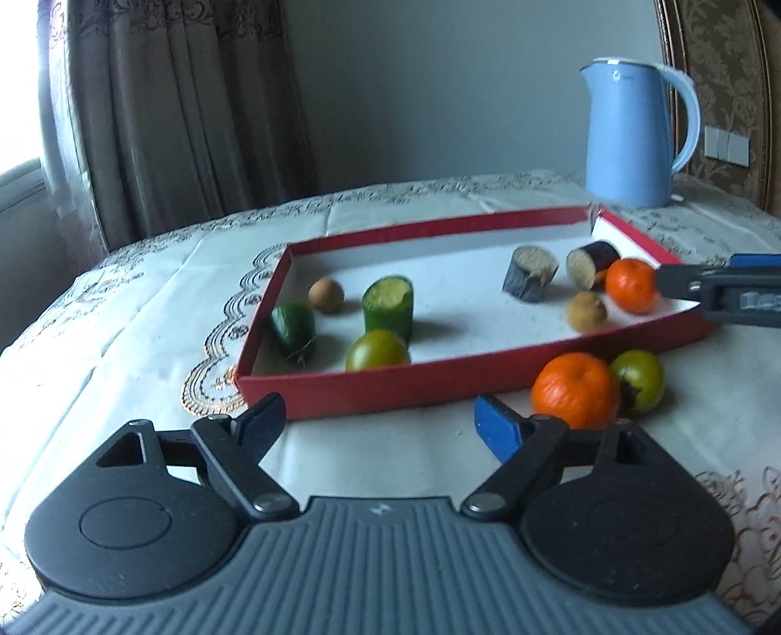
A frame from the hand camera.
**Question:** If one person said the orange seen at x=631, y=285 is left of the dark green fruit seen at x=292, y=326 and another said the dark green fruit seen at x=292, y=326 is left of the orange seen at x=631, y=285, which claim would be right, the second claim or the first claim?
**Answer:** the second claim

**Question:** If things can only be pushed leftward in the camera's view, which of the orange seen at x=631, y=285 or the dark green fruit seen at x=292, y=326 should be pushed to widen the gap between them?
**Answer:** the dark green fruit

